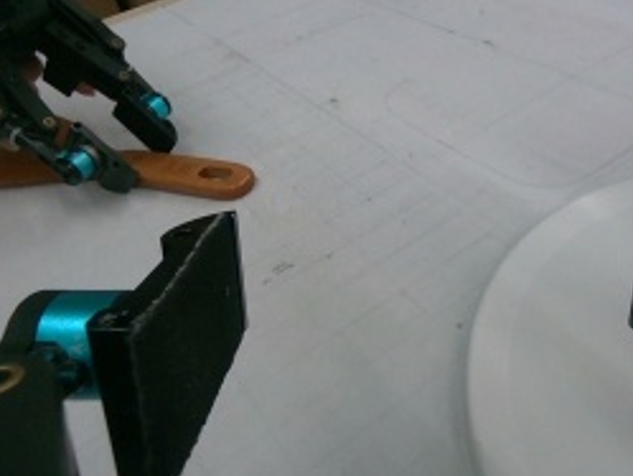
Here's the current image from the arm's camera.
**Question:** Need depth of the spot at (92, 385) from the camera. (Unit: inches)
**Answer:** 3.0 inches

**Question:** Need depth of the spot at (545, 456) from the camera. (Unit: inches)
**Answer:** 5.9 inches

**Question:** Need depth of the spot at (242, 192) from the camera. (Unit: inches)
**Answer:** 11.6 inches

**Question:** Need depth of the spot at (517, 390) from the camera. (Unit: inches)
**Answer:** 6.5 inches

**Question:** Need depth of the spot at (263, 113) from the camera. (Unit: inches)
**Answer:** 14.1 inches

